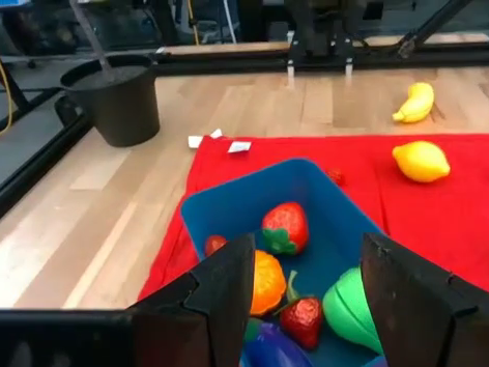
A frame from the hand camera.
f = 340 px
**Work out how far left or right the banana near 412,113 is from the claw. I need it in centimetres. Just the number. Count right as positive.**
+17.4

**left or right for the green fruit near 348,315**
right

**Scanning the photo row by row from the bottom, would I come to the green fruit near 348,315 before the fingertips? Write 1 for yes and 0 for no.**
1

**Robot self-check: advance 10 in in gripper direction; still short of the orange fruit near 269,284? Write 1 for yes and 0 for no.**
0

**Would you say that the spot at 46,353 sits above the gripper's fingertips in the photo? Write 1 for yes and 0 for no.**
0

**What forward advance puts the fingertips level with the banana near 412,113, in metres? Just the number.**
0.374

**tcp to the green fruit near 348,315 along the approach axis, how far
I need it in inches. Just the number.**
3.4

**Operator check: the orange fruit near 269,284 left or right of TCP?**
left

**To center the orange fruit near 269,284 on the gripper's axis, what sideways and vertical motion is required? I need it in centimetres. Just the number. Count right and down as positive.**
(-1.7, +9.9)

